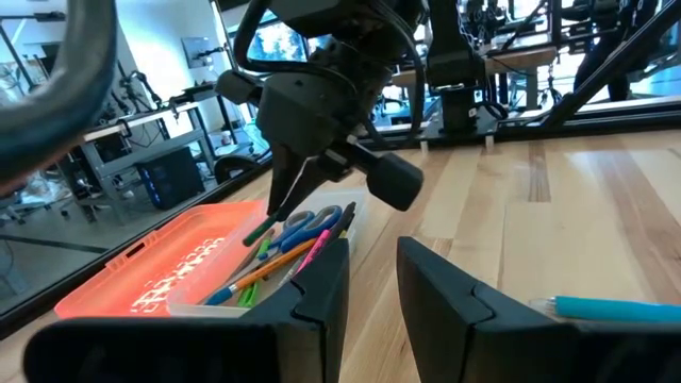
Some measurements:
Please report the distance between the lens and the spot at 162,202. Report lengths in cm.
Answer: 320 cm from the camera.
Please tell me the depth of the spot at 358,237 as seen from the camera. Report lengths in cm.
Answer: Roughly 38 cm from the viewpoint.
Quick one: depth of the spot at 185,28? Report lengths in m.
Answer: Approximately 3.75 m.
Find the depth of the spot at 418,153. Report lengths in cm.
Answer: Depth: 60 cm.
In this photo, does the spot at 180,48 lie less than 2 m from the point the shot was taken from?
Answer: nope
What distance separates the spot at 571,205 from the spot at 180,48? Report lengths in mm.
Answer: Somewhere around 4221 mm.
